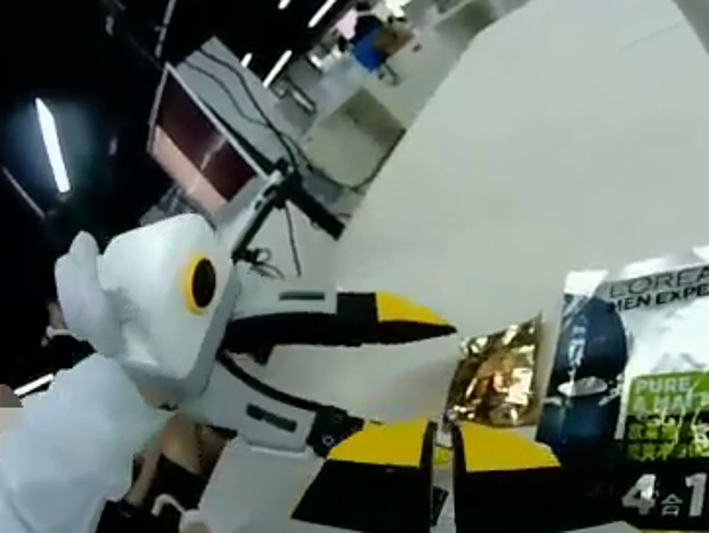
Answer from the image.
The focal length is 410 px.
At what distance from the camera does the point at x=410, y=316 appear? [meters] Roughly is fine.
0.23

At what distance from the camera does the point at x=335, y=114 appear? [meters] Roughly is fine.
3.61

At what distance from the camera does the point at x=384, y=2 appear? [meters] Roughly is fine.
4.00

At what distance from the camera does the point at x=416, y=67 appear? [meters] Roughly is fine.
2.58

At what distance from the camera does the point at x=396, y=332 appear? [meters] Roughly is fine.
0.23

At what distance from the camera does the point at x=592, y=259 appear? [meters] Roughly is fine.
0.20

